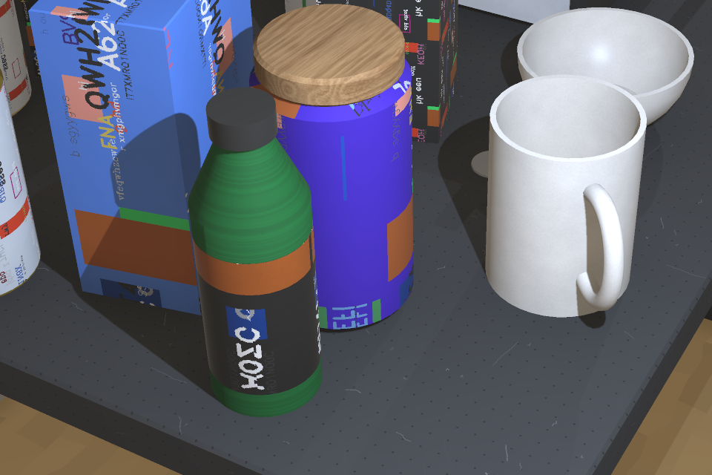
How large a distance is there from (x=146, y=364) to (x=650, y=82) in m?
0.367

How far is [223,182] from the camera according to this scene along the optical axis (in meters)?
0.640

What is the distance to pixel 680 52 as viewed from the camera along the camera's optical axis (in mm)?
890

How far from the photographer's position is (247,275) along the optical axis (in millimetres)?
657

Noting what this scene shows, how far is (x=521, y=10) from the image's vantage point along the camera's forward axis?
97.1 centimetres

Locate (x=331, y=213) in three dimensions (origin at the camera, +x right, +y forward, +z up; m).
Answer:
(-0.012, 0.706, 0.011)

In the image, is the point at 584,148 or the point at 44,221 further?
the point at 44,221

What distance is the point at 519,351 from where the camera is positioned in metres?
0.743

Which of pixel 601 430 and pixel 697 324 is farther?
pixel 697 324

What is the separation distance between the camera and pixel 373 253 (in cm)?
72.7

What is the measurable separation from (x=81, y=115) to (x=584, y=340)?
27.3 cm

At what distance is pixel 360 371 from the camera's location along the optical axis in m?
0.736

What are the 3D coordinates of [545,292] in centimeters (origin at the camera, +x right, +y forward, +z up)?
(9.6, 75.4, -2.8)

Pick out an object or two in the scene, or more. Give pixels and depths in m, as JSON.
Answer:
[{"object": "bottle", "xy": [255, 261], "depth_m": 0.653}, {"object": "bowl", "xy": [611, 53], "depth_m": 0.926}]

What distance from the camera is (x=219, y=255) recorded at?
0.654 meters

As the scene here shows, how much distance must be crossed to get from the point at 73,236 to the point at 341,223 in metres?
0.150

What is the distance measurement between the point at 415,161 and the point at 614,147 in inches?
5.69

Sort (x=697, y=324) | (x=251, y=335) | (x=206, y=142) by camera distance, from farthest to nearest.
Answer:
(x=697, y=324)
(x=206, y=142)
(x=251, y=335)
